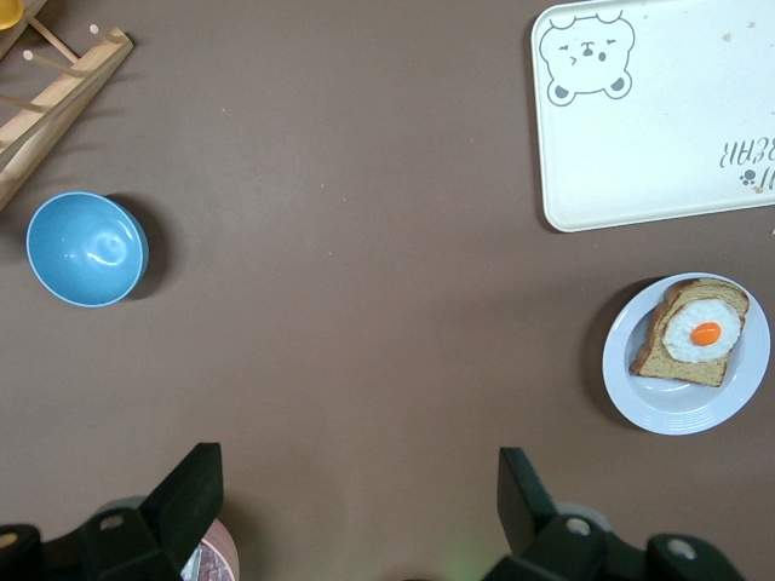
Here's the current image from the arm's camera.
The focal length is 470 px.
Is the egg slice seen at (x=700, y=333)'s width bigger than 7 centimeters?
yes
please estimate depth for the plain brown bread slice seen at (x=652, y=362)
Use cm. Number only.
58.9
